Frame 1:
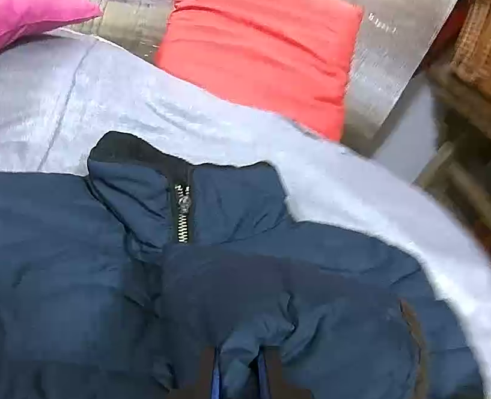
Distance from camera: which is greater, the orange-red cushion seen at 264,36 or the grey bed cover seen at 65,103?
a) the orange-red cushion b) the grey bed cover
a
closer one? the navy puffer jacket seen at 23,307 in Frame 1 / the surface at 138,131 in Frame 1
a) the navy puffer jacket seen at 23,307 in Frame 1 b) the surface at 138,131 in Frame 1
a
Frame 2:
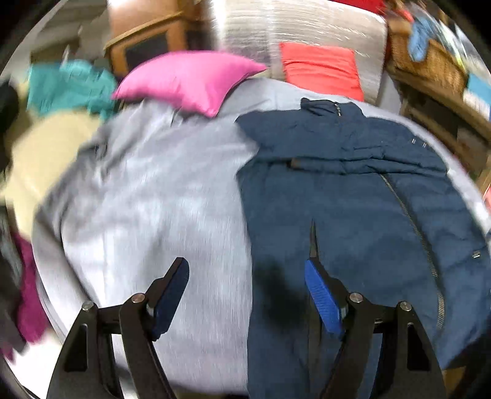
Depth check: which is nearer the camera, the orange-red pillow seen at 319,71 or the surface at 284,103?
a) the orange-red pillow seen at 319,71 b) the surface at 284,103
b
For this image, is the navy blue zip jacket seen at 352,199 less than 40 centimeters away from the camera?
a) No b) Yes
b
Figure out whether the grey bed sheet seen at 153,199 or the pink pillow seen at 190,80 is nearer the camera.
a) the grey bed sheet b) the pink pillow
a
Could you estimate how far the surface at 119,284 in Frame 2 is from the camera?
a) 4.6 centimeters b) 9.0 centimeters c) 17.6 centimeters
c
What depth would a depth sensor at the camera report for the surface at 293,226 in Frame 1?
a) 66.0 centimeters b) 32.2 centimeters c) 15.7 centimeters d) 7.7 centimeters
b
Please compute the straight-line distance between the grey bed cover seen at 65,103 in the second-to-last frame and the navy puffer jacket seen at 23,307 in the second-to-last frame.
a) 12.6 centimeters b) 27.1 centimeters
b
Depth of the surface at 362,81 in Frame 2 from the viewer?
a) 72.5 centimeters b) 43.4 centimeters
a
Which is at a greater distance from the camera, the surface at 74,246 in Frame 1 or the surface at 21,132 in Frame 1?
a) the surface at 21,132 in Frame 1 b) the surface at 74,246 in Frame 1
a
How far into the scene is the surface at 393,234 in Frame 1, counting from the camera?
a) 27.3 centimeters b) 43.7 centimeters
b
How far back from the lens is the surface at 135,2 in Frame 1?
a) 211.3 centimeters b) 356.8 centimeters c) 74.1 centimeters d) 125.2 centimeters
c
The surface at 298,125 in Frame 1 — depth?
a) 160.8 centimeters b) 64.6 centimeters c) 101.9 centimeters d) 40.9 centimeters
b
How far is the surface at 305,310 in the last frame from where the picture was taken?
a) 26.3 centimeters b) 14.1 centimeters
b
